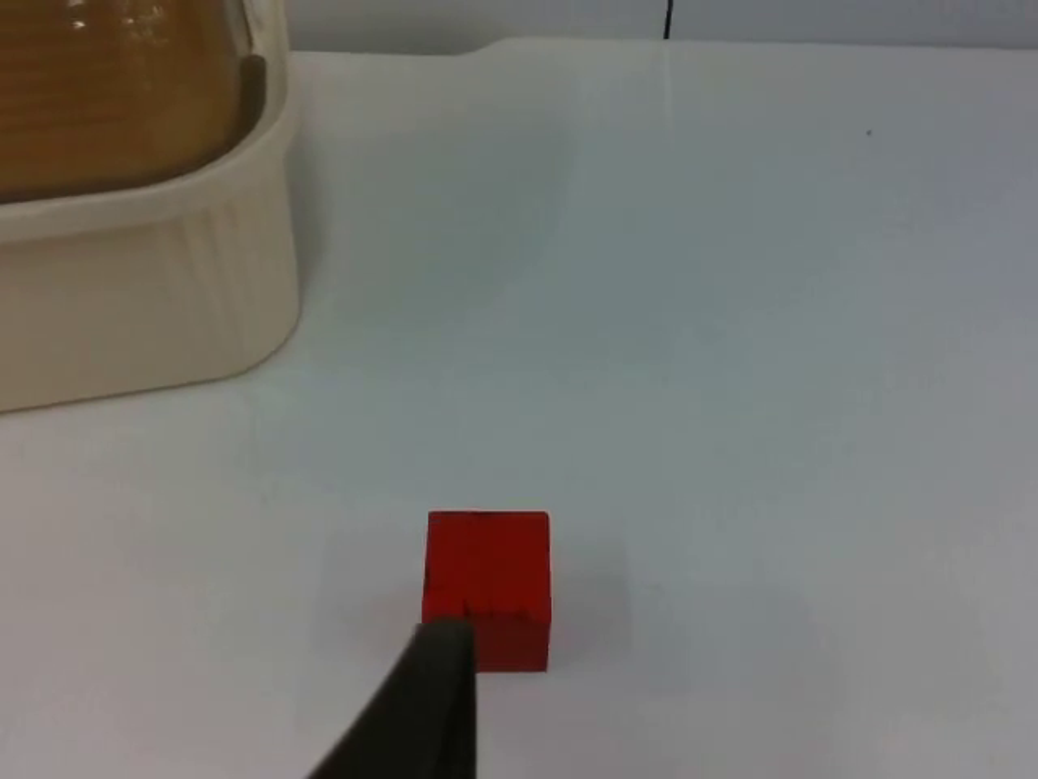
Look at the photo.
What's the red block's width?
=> Looks like 0.048 m.
